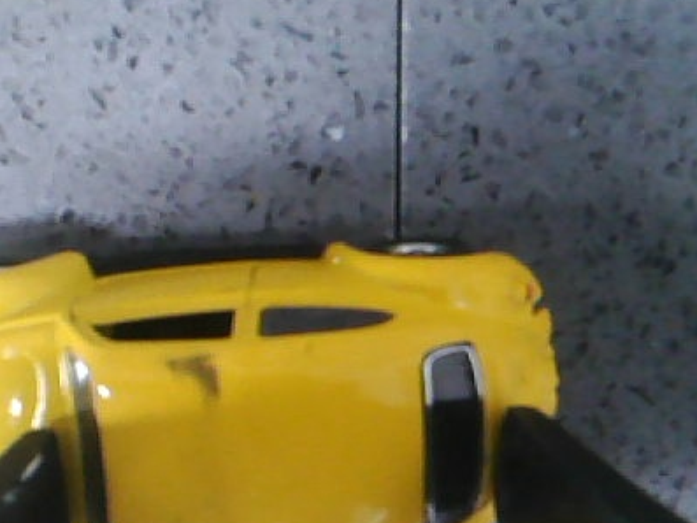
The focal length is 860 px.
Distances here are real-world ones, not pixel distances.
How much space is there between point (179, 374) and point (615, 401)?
0.081 metres

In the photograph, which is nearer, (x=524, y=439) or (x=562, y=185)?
(x=524, y=439)

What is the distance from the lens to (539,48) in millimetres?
143

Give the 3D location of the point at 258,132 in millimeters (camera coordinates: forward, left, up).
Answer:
(142, 15, 21)

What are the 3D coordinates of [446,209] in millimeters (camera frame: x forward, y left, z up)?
(147, -16, 9)

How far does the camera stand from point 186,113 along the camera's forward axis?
14.1 centimetres

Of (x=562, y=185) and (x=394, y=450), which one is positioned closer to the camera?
(x=394, y=450)

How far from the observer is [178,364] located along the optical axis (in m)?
0.110

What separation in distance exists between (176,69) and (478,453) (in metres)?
0.076

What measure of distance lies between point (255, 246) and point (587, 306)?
0.057m

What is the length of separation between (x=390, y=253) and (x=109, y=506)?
0.052m

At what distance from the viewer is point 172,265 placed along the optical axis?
14.5cm

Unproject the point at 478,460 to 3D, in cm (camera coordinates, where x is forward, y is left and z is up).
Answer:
(11.6, -1.7, -2.6)

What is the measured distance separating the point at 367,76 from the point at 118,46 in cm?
4.1

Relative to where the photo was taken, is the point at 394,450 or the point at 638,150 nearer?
the point at 394,450

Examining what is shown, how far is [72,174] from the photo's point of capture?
142 millimetres

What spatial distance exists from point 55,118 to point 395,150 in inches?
2.24

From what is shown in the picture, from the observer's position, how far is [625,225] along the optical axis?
14.9 centimetres

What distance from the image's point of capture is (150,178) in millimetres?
143

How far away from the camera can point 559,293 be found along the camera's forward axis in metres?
0.150

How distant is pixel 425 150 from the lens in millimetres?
145
